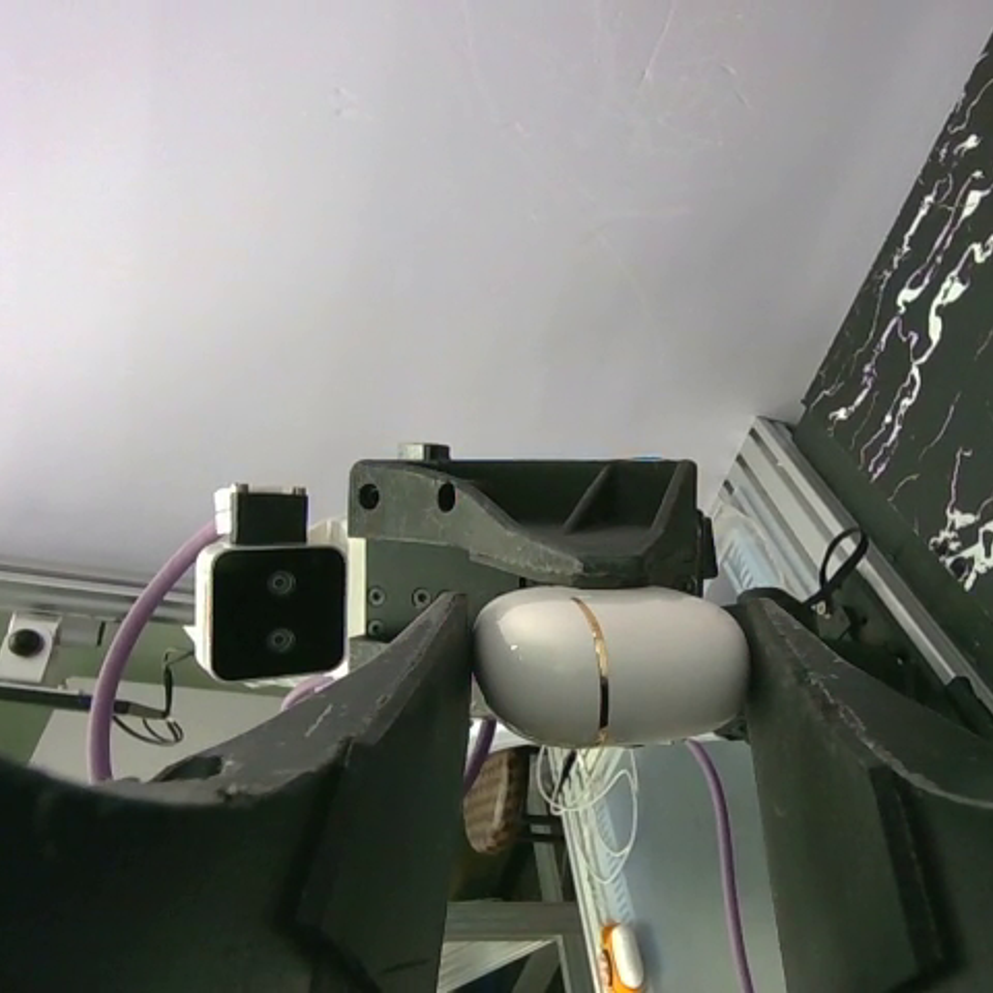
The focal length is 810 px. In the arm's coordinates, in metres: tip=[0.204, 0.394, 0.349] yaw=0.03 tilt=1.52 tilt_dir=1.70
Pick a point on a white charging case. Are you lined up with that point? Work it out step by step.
White charging case: at (578, 667)
Spot straight below the gripper: (610, 610)
Error right in the picture: about 0.018 m (measured parallel to the ground, though from here the point appears left of the landing spot)
Error up in the picture: about -0.021 m
Picture right, in the arm's axes = (cos(yaw), sin(yaw)) = (cos(0.03), sin(0.03)) = (1.000, 0.030)
Picture up, in the arm's axes = (-sin(yaw), cos(yaw)) = (-0.030, 1.000)
Move = error right * picture right + error up * picture up = 0.018 * (1.000, 0.030) + (-0.021) * (-0.030, 1.000) = (0.019, -0.020) m
Goal = tip + move = (0.204, 0.394) + (0.019, -0.020) = (0.223, 0.374) m
Length of the move = sqrt(0.019^2 + (-0.020)^2) = 0.028 m
Lined up (within 0.02 m)? 0.028 >= 0.02, so no
